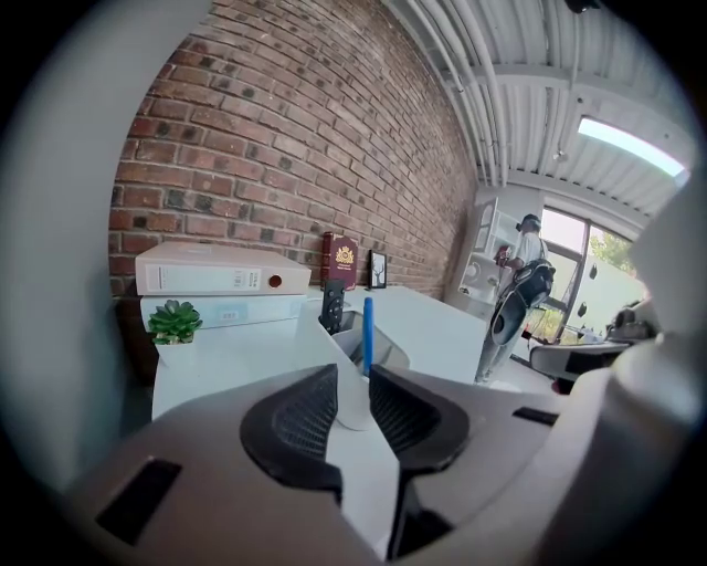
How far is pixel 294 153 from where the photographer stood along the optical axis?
1.478 feet

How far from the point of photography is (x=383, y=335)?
0.238 metres

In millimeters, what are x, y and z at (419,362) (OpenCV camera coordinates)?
(149, 178, 343)

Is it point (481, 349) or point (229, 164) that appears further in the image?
point (481, 349)

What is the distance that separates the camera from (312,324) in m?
0.211

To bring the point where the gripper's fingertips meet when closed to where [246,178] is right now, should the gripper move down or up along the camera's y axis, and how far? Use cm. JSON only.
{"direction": "up", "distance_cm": 35.9}

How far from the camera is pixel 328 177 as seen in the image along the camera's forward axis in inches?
22.37

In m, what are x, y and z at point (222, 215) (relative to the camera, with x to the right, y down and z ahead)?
(-0.371, -0.194, 0.384)

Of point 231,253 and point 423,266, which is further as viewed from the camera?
point 423,266

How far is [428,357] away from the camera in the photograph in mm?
368

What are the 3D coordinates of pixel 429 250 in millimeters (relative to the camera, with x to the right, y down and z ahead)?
(704, -306, 1458)

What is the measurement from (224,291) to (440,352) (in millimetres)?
520

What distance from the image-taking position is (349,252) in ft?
2.261

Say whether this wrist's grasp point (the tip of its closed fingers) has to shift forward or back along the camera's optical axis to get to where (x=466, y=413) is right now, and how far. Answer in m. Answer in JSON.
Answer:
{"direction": "back", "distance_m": 0.069}

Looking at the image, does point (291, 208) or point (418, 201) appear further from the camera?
point (418, 201)

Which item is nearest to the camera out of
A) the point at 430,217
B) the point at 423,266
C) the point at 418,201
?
the point at 418,201

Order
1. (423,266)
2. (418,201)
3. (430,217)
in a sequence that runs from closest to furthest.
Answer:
(418,201), (430,217), (423,266)

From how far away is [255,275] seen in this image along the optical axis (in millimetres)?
286

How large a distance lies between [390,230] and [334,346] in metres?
0.887

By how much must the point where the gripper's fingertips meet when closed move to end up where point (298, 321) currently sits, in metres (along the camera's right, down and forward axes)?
(-0.089, 0.003, 0.129)

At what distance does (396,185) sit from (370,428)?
1.018 metres

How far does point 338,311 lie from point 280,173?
49.9cm

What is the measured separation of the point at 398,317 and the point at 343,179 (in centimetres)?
58.1

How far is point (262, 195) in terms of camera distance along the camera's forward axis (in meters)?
0.441

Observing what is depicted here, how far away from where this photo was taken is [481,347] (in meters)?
0.484

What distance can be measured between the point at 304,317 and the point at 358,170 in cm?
68.8

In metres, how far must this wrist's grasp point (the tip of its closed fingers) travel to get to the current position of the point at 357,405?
0.092
